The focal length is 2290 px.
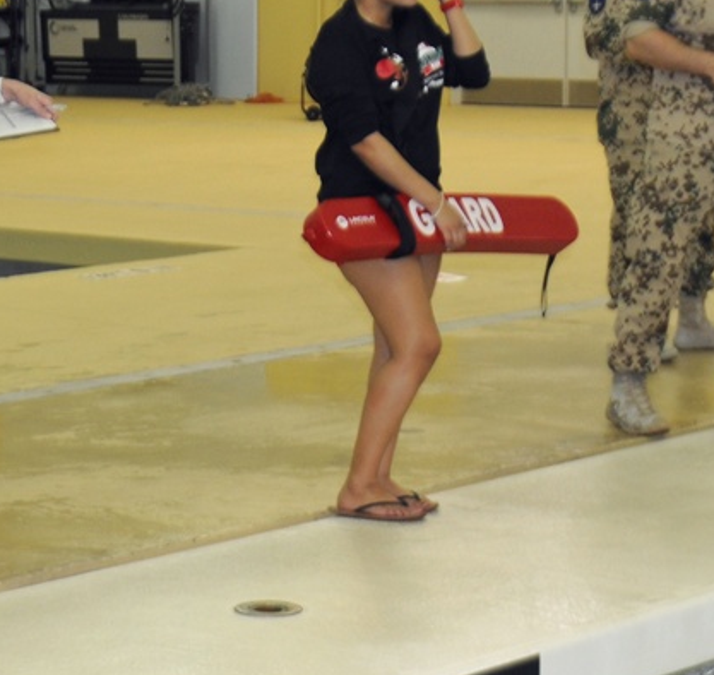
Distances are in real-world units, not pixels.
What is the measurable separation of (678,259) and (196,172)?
9.20 meters

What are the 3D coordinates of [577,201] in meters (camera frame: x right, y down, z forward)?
(1.24, -0.77, 12.87)

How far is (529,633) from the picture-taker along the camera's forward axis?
4.42 metres

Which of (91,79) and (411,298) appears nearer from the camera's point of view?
(411,298)

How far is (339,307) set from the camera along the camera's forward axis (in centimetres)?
892

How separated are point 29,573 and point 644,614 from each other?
1.33m

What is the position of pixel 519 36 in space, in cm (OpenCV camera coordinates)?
(156, -288, 2194)

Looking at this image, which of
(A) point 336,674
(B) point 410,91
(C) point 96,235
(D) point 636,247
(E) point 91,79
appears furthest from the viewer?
(E) point 91,79

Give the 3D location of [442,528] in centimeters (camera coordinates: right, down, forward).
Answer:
(20, 44, 529)

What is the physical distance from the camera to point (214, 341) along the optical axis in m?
8.16

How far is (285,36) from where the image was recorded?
2338 cm

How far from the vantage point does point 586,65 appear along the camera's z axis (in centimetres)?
2154

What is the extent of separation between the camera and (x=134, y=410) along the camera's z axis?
6873 millimetres

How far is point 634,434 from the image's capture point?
21.0 feet

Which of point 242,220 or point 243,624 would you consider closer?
point 243,624

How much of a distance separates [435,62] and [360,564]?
111cm

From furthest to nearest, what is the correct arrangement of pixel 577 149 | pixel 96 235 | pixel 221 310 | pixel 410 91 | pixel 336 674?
pixel 577 149
pixel 96 235
pixel 221 310
pixel 410 91
pixel 336 674

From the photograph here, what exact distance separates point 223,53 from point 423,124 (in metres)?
19.0

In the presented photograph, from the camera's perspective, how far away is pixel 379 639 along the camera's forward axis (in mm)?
4374

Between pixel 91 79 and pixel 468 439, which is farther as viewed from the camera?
pixel 91 79

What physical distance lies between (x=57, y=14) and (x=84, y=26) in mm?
384

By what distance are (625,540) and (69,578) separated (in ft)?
4.07

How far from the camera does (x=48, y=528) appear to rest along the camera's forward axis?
17.6 feet
